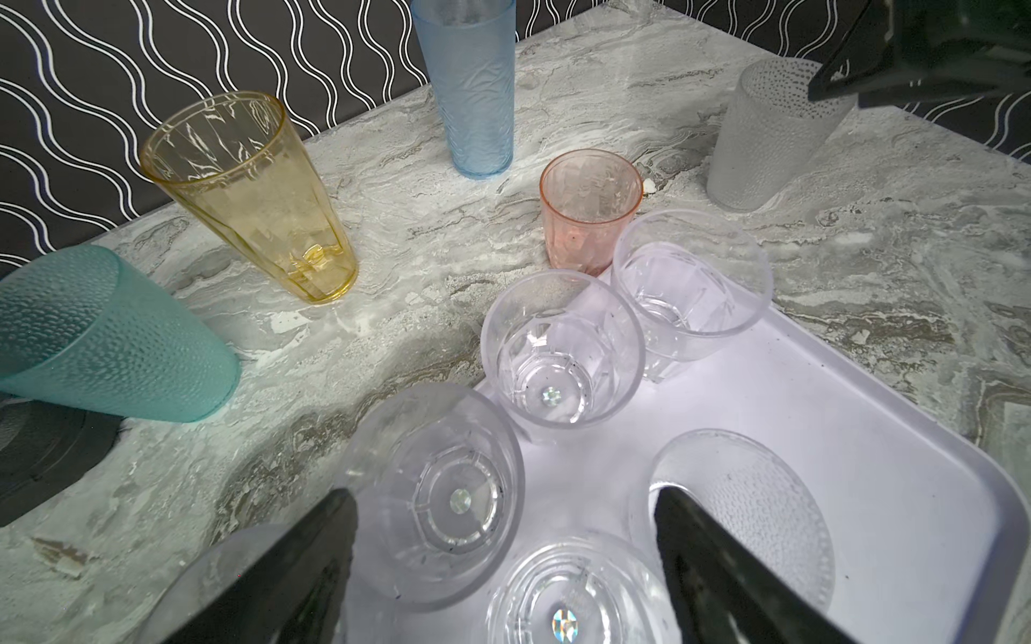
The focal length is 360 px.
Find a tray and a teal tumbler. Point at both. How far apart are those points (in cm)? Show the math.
Tray: pixel (925, 511), depth ≈ 21.2 cm
Teal tumbler: pixel (105, 347), depth ≈ 19.1 cm
Difference in the image plane ≈ 46.8 cm
Depth difference = 21.2 − 19.1 = 2.1 cm
Distance = √(difference in the image plane² + depth difference²) = √(46.8² + 2.1²) = 46.8 cm
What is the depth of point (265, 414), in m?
0.27
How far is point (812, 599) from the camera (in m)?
0.20
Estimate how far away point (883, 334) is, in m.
0.27
